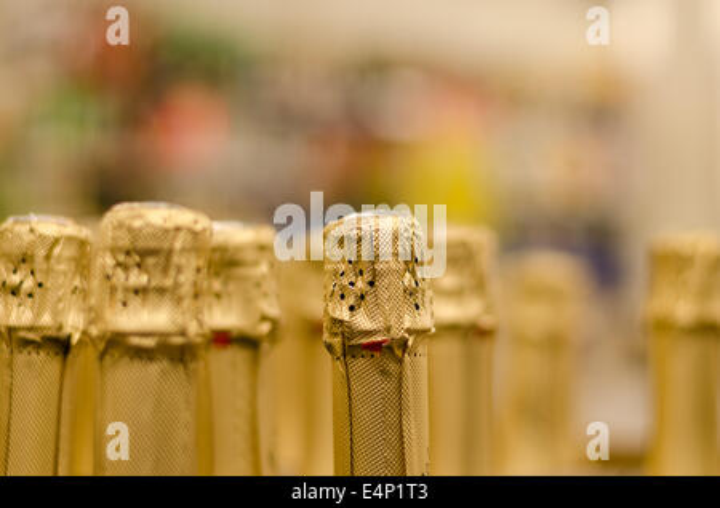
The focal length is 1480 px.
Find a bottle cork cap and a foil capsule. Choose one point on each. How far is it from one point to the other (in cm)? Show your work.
Bottle cork cap: at (375, 280), depth ≈ 47.0 cm
Foil capsule: at (378, 344), depth ≈ 46.8 cm
Offset across the image ≈ 2.0 cm
Depth offset = 47.0 - 46.8 = 0.2 cm
Distance = √(offset across the image² + depth offset²) = √(2.0² + 0.2²) = 2.0 cm
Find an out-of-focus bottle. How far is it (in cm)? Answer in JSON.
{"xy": [151, 341], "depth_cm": 48.7}
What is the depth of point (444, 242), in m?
0.610
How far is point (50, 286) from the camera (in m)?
0.497
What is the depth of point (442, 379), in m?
0.615
